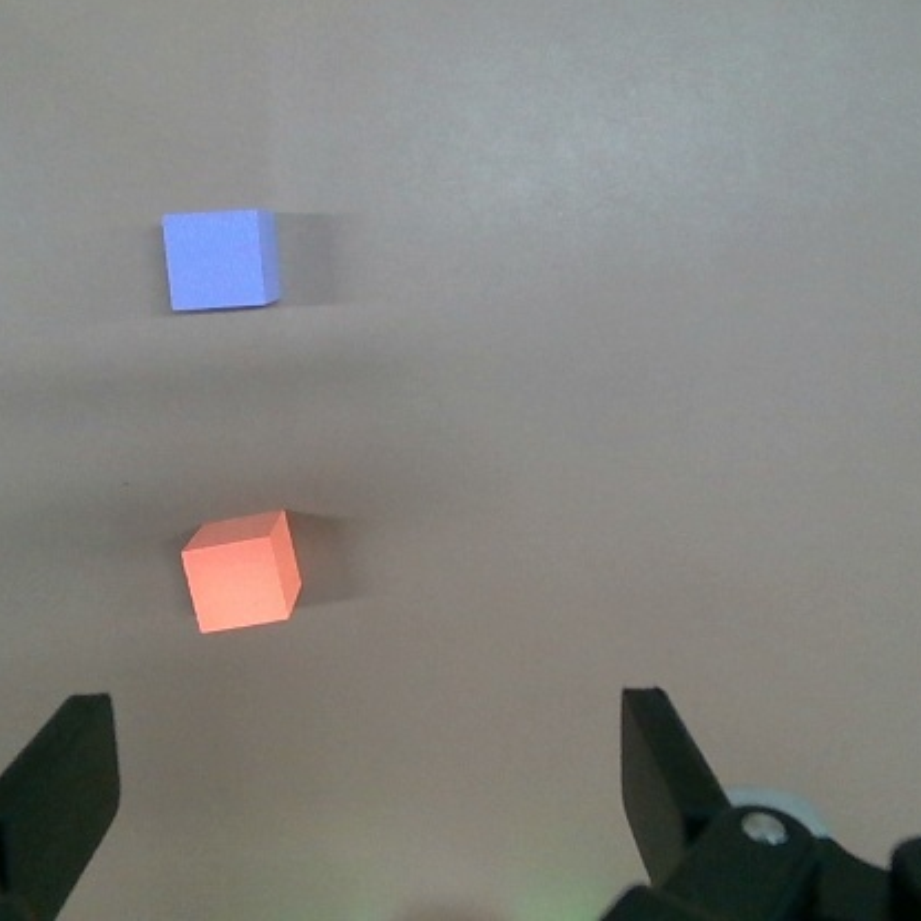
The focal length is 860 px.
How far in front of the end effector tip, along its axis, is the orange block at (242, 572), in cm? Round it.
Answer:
40 cm
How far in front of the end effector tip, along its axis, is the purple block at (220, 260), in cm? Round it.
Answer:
38 cm
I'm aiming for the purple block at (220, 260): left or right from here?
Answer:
left
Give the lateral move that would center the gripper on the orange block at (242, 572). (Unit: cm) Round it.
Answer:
11 cm to the left
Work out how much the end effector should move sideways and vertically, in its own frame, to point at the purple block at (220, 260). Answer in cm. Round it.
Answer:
11 cm to the left and 10 cm up
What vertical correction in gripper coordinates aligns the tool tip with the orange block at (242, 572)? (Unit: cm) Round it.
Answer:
11 cm down
